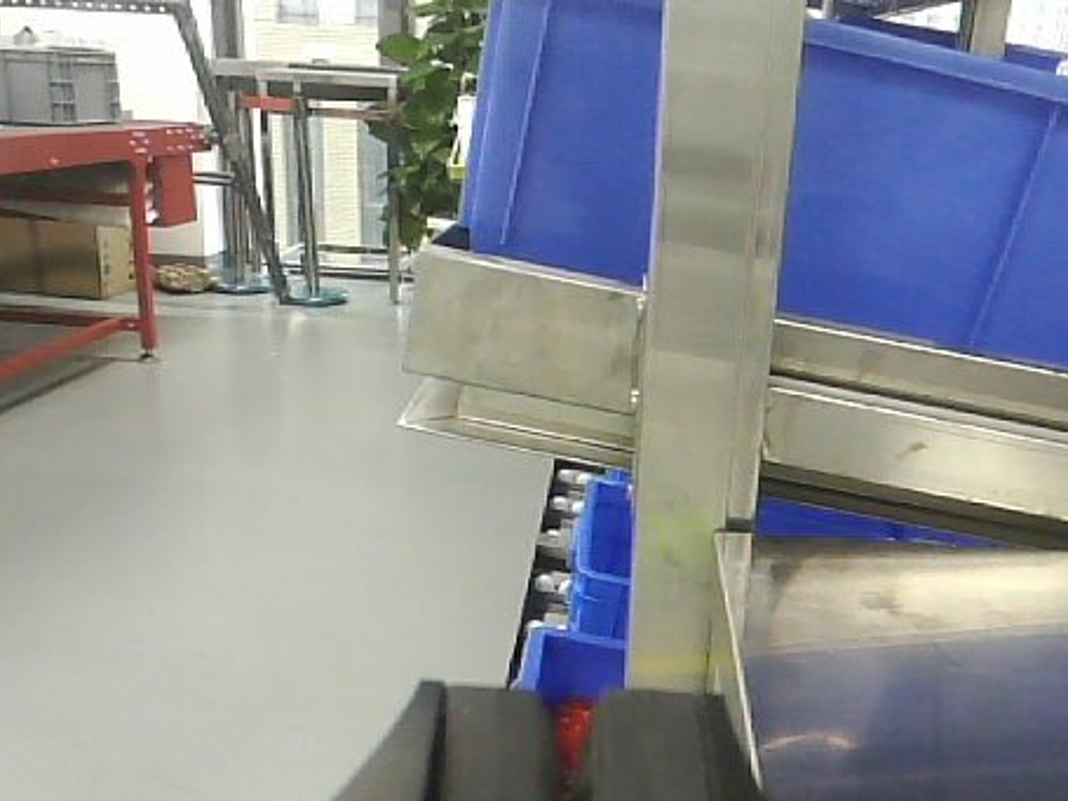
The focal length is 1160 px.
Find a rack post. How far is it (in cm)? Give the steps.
Location: (714, 355)
Edge pixels: (641, 339), (770, 347)
Span in the image = √((770 - 641)² + (347 - 339)²) = 129 px
Physical span ≈ 6.3 cm
Depth = focal length × physical span / span in the image = 1160 × 6.3 / 129 = 56.7 cm
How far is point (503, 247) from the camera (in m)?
0.70
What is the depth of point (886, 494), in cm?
60.7
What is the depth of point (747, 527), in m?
0.59
